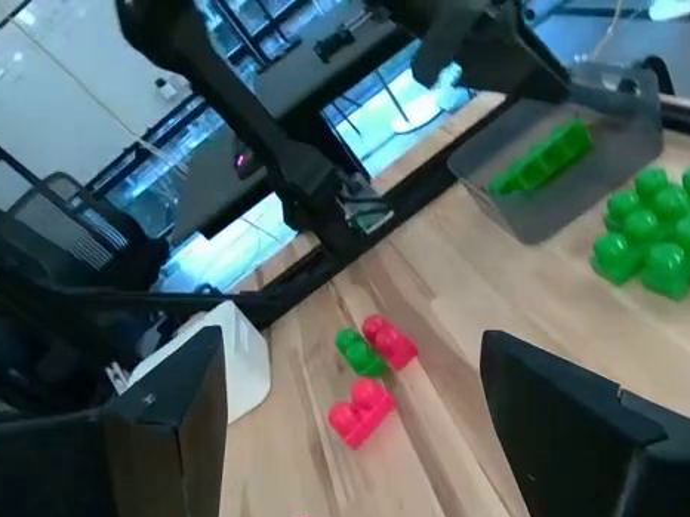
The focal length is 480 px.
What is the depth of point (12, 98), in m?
2.739
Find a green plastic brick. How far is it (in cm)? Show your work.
Position in the image: (560, 150)
Edges: (504, 195), (587, 128)
Apparent span = √((587 - 504)² + (195 - 128)²) = 107 px
True span ≈ 11.2 cm
Distance = focal length × true span / apparent span = 480 × 11.2 / 107 = 50.2 cm
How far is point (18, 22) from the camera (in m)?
2.593
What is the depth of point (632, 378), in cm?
36.5
